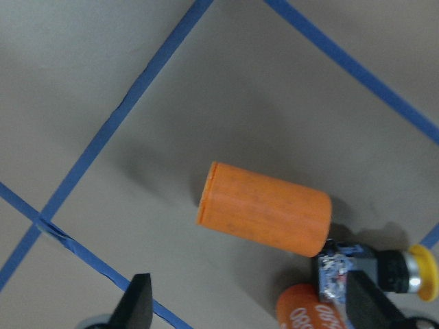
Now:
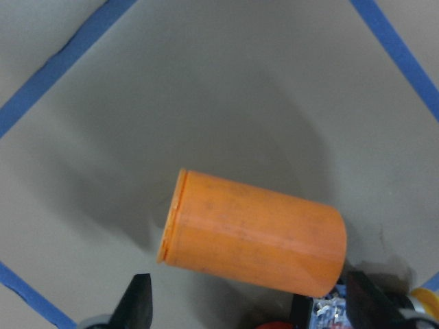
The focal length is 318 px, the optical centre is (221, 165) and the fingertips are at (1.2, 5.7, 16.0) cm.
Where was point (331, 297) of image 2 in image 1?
[333, 254]
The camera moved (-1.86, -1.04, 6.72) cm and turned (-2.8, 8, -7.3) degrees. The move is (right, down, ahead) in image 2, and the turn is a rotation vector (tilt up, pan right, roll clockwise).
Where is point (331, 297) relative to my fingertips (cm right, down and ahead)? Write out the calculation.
In image 1: (333, 254)
Lens distortion: small
With the camera's turn undone = (333, 254) rotated by (2.8, -8, 7.3) degrees = (274, 245)
Disparity in x = 274 - 331 = -57 px
Pixels from centre = 274 - 221 = 53 px
Depth = (focal length · move right - pixels from centre · move ahead) / disparity = (318 · (-1.86) - 53 · 6.72) / (-57) = (-591.48 - 356.16) / (-57) = -947.64 / (-57) = 16.6 cm
Right of the camera = (x - centre x) · depth / focal length = (331 - 221) · 16.6 / 318 = 5.7 cm
Down from the camera = (y - centre y) · depth / focal length = (297 - 165) · 16.6 / 318 = 6.9 cm
From the fingertips = (right, down, depth) - fingertips = (5.7, 6.9, 16.6) - (1.2, 5.7, 16.0) = (4.5, 1.2, 0.6) cm
Between the fingers? maybe
